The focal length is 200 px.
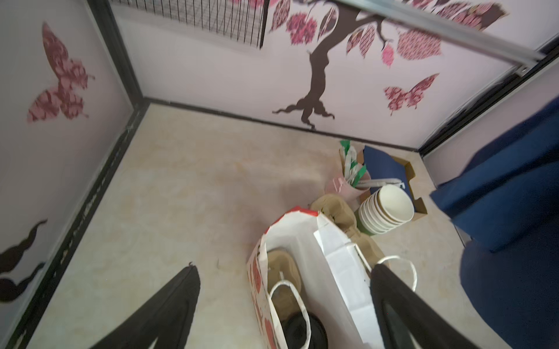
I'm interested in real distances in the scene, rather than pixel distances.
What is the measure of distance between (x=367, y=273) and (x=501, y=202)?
0.206 metres

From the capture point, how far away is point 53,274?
1.296 feet

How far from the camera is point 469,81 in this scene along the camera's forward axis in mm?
694

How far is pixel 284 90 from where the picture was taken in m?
0.680

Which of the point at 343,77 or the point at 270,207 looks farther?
the point at 343,77

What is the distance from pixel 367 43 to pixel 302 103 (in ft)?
0.859

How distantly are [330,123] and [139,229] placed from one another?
714mm

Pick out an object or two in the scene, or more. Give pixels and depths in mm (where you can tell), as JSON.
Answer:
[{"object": "tan carrier", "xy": [282, 266], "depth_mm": 471}, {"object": "pink straw cup", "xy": [348, 184], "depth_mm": 543}, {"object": "black lid", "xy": [317, 332], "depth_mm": 357}, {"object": "napkin box", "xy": [418, 207]}, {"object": "open paper bag", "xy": [332, 250], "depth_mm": 314}]

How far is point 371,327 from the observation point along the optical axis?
0.267 meters

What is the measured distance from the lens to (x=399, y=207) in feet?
1.480

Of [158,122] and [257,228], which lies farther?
[158,122]

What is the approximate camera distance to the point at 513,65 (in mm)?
653

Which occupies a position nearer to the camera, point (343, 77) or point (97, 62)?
point (97, 62)

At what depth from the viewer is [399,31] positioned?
0.554m

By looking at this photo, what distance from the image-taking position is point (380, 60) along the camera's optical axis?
619 millimetres

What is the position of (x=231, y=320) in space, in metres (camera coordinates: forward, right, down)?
(0.412, -0.106, 0.302)

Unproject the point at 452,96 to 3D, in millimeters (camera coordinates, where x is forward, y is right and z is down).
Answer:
(745, 651, -252)

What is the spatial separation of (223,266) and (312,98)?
578 mm
